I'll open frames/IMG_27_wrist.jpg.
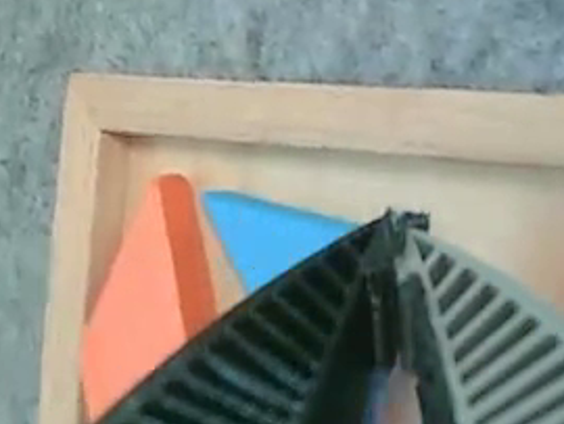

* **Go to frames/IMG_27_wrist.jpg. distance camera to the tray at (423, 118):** 5.3 inches
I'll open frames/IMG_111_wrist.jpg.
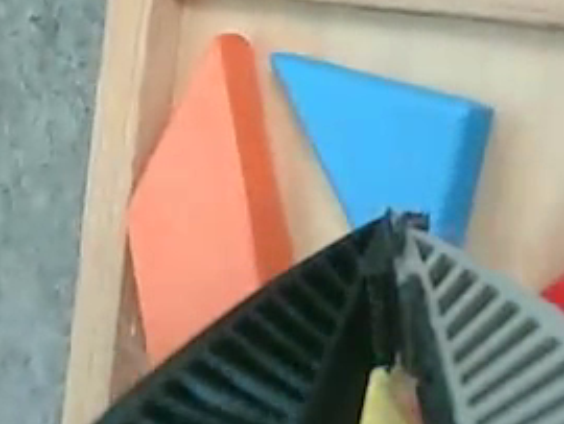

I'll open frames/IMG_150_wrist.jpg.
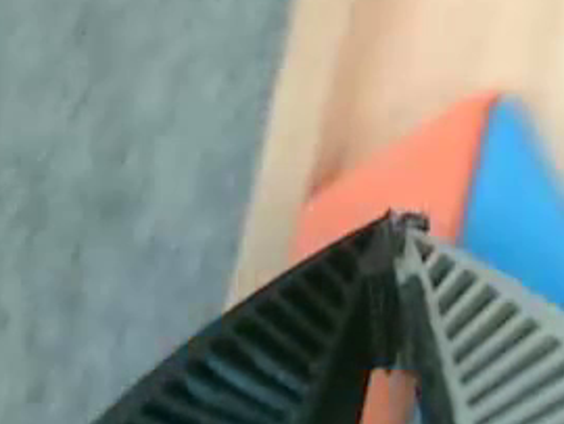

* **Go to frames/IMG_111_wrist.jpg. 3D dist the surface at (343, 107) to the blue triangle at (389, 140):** 0.4 inches
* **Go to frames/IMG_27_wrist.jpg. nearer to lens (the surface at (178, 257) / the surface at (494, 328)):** the surface at (494, 328)
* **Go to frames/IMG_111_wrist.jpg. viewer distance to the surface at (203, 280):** 5.9 inches
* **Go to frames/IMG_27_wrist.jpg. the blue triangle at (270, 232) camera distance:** 5.8 inches
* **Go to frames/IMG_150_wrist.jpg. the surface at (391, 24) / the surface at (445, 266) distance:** 1.7 inches
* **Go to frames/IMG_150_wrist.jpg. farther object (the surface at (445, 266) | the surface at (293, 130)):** the surface at (293, 130)
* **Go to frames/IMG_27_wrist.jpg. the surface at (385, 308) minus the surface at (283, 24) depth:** -1.5 inches
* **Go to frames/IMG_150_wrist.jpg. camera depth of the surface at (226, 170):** 6.3 inches
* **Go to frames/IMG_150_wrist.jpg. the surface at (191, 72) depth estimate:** 6.5 inches
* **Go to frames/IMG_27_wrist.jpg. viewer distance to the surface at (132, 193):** 6.8 inches
